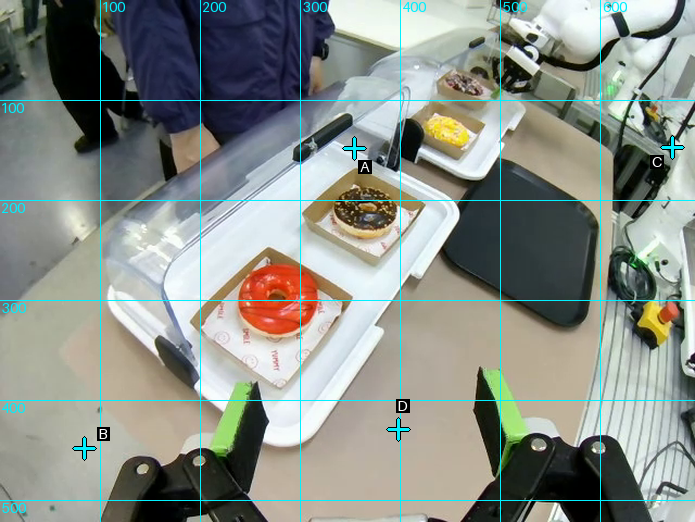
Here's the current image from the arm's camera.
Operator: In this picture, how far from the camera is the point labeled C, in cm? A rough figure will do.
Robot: approximately 114 centimeters
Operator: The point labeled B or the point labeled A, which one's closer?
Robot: the point labeled A
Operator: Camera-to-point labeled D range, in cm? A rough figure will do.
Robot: approximately 41 centimeters
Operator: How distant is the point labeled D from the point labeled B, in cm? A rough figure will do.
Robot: approximately 114 centimeters
